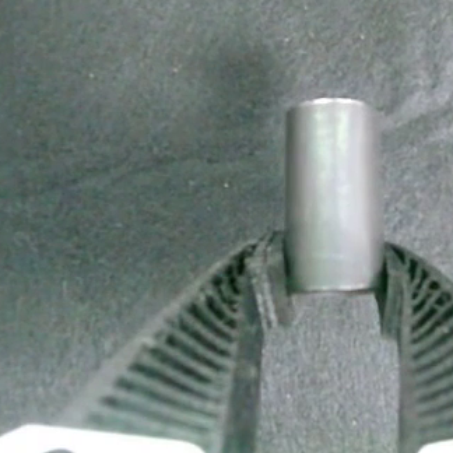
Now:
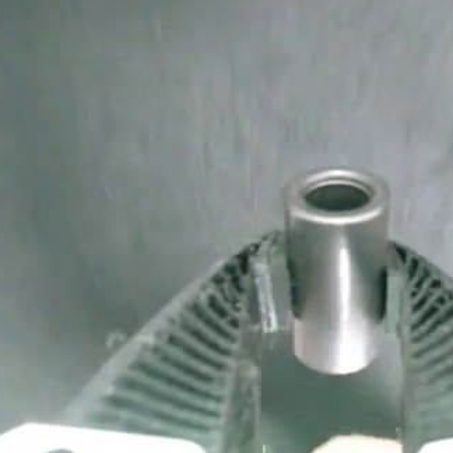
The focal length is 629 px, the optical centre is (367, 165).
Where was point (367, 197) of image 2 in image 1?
moved
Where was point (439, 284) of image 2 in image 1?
on the gripper
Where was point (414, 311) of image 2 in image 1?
on the gripper
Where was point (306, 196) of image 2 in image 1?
moved
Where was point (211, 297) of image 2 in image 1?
on the gripper
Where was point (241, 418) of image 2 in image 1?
on the gripper
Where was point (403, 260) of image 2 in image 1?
on the gripper
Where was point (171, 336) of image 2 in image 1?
on the gripper
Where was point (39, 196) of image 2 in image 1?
out of view
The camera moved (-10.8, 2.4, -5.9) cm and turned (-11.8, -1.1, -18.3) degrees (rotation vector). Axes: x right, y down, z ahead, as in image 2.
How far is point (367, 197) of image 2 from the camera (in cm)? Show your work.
Match in image 1: it moved, so can't triangulate
Estimated depth ≈ 13.0 cm
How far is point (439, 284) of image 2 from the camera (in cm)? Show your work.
Match in image 1: it moves with the camera, so can't triangulate
Estimated depth ≈ 11.6 cm
